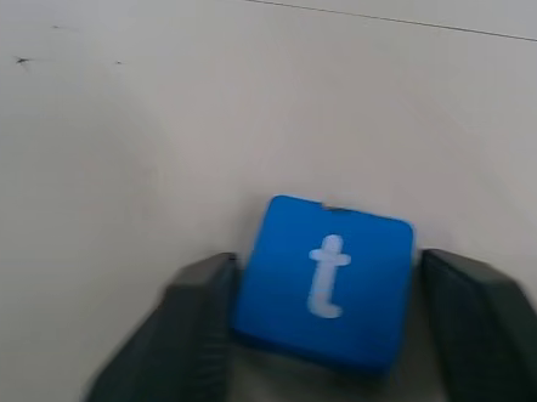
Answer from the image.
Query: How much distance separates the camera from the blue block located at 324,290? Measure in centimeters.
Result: Approx. 9.3 cm
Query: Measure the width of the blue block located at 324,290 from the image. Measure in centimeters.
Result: Approx. 3.2 cm
